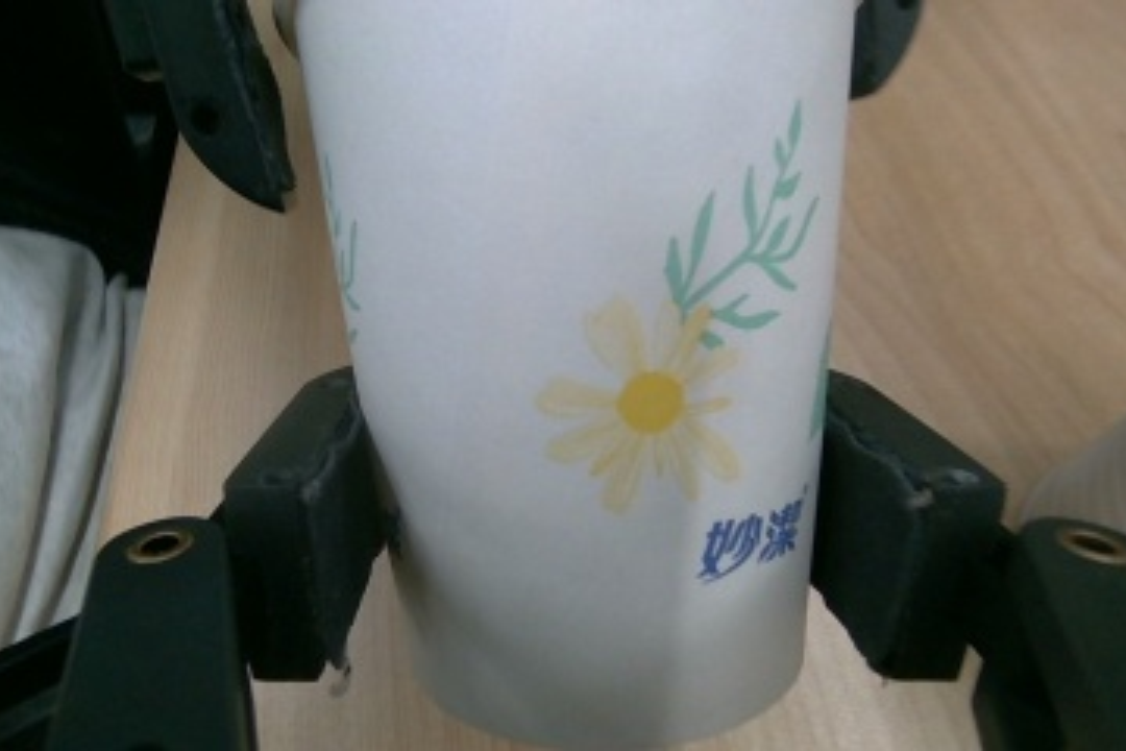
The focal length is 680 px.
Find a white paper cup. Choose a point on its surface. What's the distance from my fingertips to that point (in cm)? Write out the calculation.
Where the fingertips would meet: at (578, 414), depth ≈ 11.2 cm
White paper cup: at (583, 148), depth ≈ 5.8 cm
Ahead = object depth − fingertip depth = 5.8 − 11.2 = -5.4 cm
Right of the fingertips ≈ -0.4 cm
Down from the fingertips ≈ -2.6 cm
Total distance = √(ahead² + right² + down²) = √((-5.4)² + (-0.4)² + (-2.6)²) = 6.0 cm
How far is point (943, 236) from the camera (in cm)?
21.8
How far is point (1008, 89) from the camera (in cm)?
25.0
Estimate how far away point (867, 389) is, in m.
0.088
